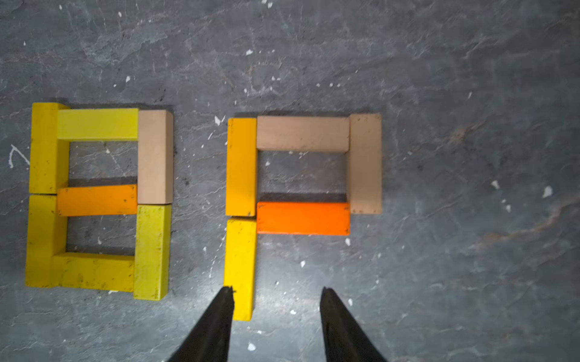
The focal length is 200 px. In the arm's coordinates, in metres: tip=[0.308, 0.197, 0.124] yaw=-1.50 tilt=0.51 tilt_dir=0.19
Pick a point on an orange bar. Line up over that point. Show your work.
Orange bar: pixel (282, 217)
Going straight down, the gripper lands at: (287, 238)
Offset right in the picture ≈ -0.004 m
Offset up in the picture ≈ 0.021 m
Picture right, in the arm's axes = (cos(yaw), sin(yaw)) = (cos(-1.50), sin(-1.50)) = (0.071, -0.997)
Picture up, in the arm's axes = (-sin(yaw), cos(yaw)) = (0.997, 0.071)
Move = offset right × picture right + offset up × picture up = -0.004 × (0.071, -0.997) + 0.021 × (0.997, 0.071) = (0.021, 0.005) m
Goal = tip + move = (0.308, 0.197) + (0.021, 0.005) = (0.329, 0.202) m
Length of the move = √(0.021² + 0.005²) = 0.022 m
Lined up to begin with (within 0.02 m)? 0.022 ≥ 0.02, so no
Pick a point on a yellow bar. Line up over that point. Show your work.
Yellow bar: pixel (83, 125)
Going straight down, the gripper lands at: (287, 238)
Offset right in the picture ≈ -0.211 m
Offset up in the picture ≈ 0.108 m
Picture right, in the arm's axes = (cos(yaw), sin(yaw)) = (cos(-1.50), sin(-1.50)) = (0.071, -0.997)
Picture up, in the arm's axes = (-sin(yaw), cos(yaw)) = (0.997, 0.071)
Move = offset right × picture right + offset up × picture up = -0.211 × (0.071, -0.997) + 0.108 × (0.997, 0.071) = (0.093, 0.218) m
Goal = tip + move = (0.308, 0.197) + (0.093, 0.218) = (0.401, 0.415) m
Length of the move = √(0.093² + 0.218²) = 0.237 m
Lined up to begin with (within 0.02 m)? 0.237 ≥ 0.02, so no
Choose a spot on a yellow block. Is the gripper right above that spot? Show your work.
Yellow block: pixel (242, 151)
Going straight down, the gripper lands at: (287, 238)
Offset right in the picture ≈ -0.044 m
Offset up in the picture ≈ 0.082 m
Picture right, in the arm's axes = (cos(yaw), sin(yaw)) = (cos(-1.50), sin(-1.50)) = (0.071, -0.997)
Picture up, in the arm's axes = (-sin(yaw), cos(yaw)) = (0.997, 0.071)
Move = offset right × picture right + offset up × picture up = -0.044 × (0.071, -0.997) + 0.082 × (0.997, 0.071) = (0.079, 0.050) m
Goal = tip + move = (0.308, 0.197) + (0.079, 0.050) = (0.387, 0.247) m
Length of the move = √(0.079² + 0.050²) = 0.093 m
Lined up (within 0.02 m)? 0.093 ≥ 0.02, so no
